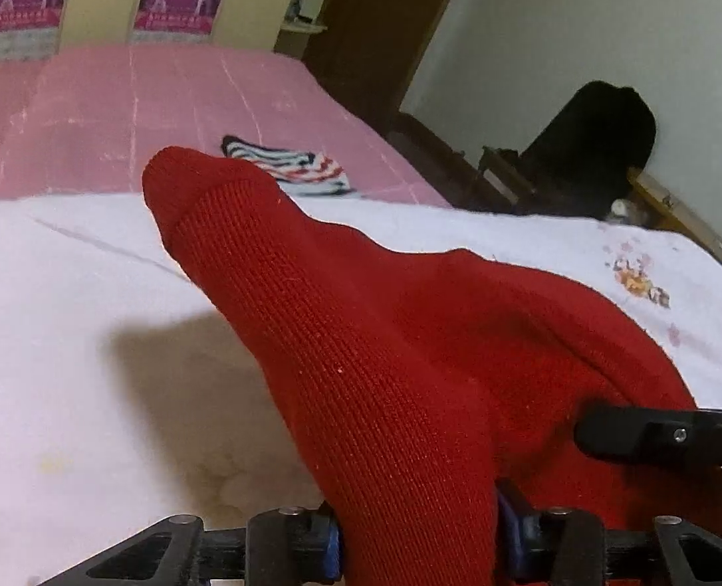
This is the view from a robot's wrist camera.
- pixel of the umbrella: No umbrella visible.
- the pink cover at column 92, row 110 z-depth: 1005 mm.
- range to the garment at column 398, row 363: 123 mm.
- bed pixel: column 26, row 323
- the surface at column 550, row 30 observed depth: 2435 mm.
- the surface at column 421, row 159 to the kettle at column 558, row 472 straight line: Not found.
